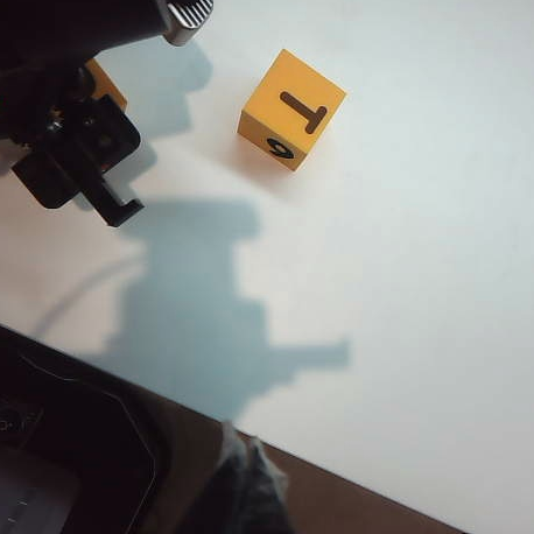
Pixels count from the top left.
How far are the gripper fingertips from the yellow cube in centimeters?
Answer: 28.0 centimetres
